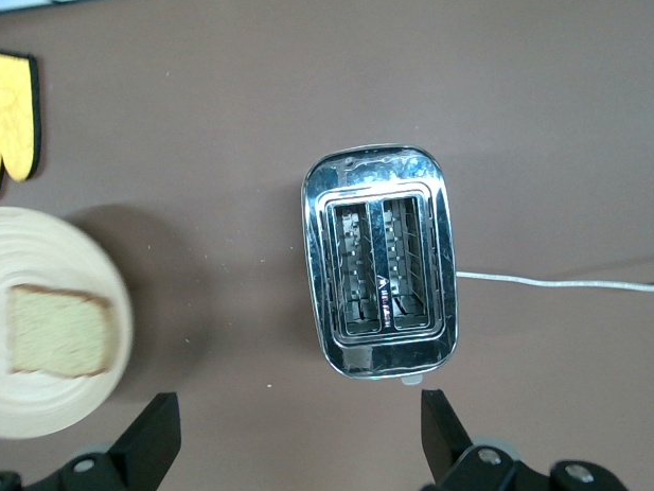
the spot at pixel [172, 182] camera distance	24 in.
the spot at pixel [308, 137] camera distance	23 in.
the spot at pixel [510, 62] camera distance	23 in.
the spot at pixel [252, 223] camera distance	24 in.
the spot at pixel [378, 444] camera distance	25 in.
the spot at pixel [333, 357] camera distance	17 in.
